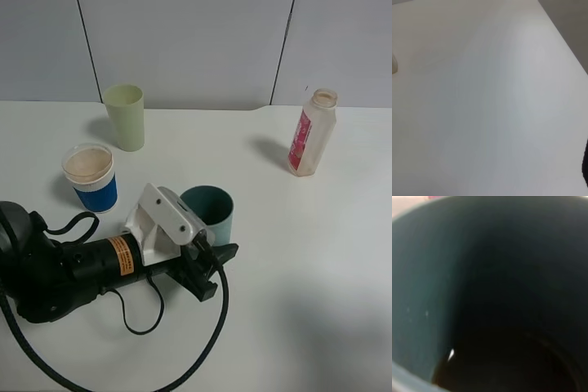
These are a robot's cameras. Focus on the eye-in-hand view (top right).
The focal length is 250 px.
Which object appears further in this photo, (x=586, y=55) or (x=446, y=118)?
(x=586, y=55)

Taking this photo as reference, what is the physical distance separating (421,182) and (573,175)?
0.21 m

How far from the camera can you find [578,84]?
0.44 m

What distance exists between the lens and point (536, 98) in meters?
0.42

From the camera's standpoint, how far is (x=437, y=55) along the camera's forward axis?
50.4 cm

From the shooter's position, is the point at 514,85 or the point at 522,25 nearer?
the point at 514,85

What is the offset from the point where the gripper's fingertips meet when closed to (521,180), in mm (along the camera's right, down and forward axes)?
(45, 79, 217)

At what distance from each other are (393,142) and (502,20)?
14.06 inches

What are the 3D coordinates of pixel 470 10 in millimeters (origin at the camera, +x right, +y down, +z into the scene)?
(-47, -214, 601)

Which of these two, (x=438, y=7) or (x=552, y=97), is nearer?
(x=552, y=97)

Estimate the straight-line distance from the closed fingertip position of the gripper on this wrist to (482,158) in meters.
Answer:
0.24

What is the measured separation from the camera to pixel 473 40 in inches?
20.78

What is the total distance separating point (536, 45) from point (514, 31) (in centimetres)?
6.4

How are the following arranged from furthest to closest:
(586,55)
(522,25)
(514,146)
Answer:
(586,55)
(522,25)
(514,146)

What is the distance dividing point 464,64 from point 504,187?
251 mm

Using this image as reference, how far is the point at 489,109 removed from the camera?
1.353 feet

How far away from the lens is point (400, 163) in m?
0.36

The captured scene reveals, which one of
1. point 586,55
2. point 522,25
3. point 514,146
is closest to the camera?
point 514,146

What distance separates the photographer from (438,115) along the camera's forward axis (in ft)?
1.34

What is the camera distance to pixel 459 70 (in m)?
0.47

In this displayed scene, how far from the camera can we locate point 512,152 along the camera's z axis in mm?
362

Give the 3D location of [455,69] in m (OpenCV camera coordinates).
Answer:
(-0.066, -0.056, 0.476)

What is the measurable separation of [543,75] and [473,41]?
6.69 inches

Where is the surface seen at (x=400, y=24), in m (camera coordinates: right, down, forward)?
(-0.213, -0.174, 0.578)

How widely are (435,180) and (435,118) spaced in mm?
105

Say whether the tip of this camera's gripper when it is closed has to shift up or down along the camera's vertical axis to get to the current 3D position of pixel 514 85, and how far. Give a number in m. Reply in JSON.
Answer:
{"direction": "up", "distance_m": 0.053}

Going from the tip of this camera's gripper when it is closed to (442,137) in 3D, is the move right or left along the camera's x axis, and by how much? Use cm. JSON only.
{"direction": "left", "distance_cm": 7.2}
